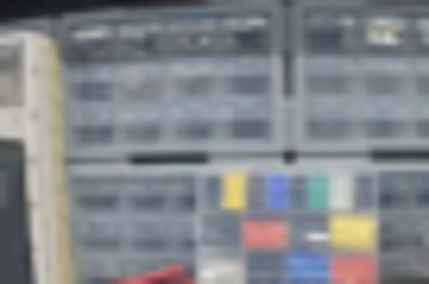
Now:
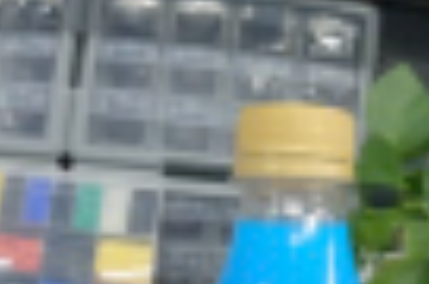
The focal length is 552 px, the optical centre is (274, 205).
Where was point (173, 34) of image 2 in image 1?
[362, 47]
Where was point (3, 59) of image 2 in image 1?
[223, 80]
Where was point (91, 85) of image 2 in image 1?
[304, 95]
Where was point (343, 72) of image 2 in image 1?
out of view
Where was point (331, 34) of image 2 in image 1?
out of view
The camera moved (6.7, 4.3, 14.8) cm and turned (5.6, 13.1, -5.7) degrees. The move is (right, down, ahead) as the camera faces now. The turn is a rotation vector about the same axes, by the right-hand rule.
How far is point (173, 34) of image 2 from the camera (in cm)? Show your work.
In image 1: (362, 47)
Lens distortion: too large to triangulate
Depth ≈ 49.5 cm
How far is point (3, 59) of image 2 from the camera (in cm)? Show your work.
In image 1: (223, 80)
Lens distortion: too large to triangulate
Depth ≈ 47.0 cm
